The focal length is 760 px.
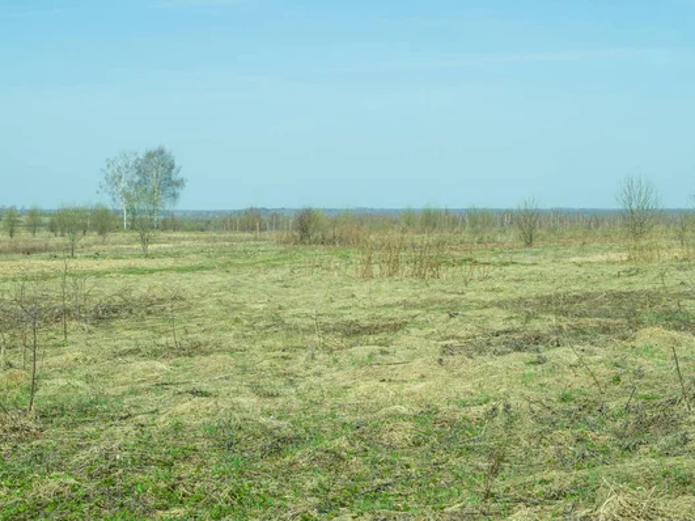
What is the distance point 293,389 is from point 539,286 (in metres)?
11.0

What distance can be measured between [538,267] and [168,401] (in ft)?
56.7

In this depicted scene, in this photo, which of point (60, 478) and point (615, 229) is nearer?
point (60, 478)

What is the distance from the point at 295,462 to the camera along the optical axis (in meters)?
5.47

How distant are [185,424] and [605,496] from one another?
345 centimetres

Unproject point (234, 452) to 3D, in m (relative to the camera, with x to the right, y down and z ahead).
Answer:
(-0.84, 1.43, 5.70)

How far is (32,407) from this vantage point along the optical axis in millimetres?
6622

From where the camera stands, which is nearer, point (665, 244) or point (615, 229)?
point (665, 244)

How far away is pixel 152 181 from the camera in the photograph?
6473 centimetres

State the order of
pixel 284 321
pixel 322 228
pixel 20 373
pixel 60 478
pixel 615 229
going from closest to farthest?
pixel 60 478
pixel 20 373
pixel 284 321
pixel 322 228
pixel 615 229

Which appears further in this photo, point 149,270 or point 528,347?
point 149,270

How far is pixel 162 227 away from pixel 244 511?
213 ft

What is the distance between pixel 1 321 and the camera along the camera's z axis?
11.2 metres

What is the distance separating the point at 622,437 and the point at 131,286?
48.0 ft

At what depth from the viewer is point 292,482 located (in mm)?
5088

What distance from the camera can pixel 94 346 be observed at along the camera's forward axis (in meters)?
10.5

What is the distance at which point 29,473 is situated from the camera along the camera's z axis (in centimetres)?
521

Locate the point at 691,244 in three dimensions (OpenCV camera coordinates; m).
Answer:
(12.96, -0.62, 28.64)

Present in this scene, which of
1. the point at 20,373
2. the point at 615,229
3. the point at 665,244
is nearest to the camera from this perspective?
the point at 20,373

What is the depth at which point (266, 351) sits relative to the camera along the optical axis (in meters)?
10.1

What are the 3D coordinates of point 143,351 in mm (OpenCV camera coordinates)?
(-2705, 1205, 10118)

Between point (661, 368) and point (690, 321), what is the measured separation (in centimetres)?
411

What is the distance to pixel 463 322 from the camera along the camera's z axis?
40.0 feet
